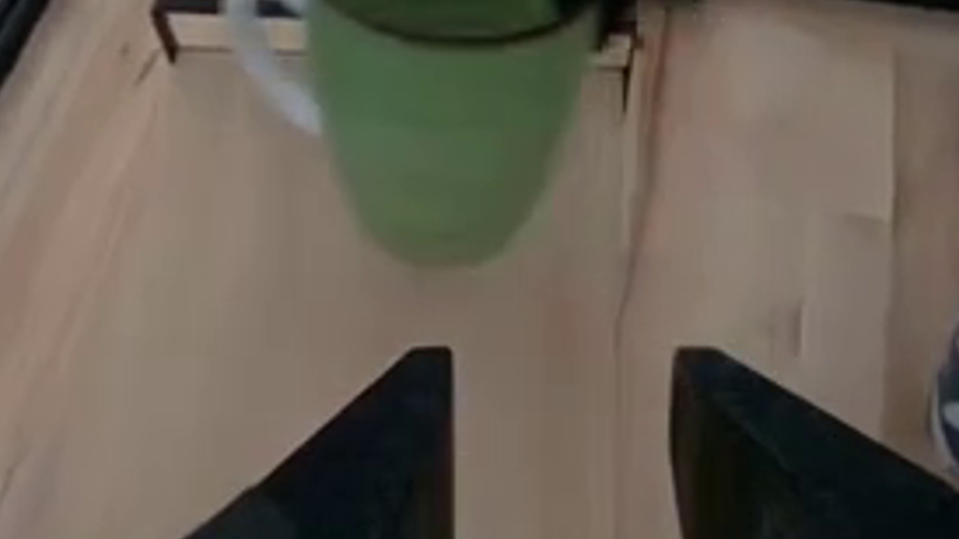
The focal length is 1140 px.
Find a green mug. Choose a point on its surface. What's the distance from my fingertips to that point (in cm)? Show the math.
Where the fingertips would meet: at (582, 410), depth ≈ 11.0 cm
Green mug: at (442, 64), depth ≈ 30.3 cm
Forward = object depth - fingertip depth = 30.3 - 11.0 = 19.3 cm
Right of the fingertips ≈ -1.9 cm
Down from the fingertips ≈ -5.9 cm
Straight-line distance = √(forward² + right² + down²) = √(19.3² + (-1.9)² + (-5.9)²) = 20.3 cm
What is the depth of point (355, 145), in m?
0.339
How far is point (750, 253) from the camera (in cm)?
60.6
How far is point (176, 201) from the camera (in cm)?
63.5
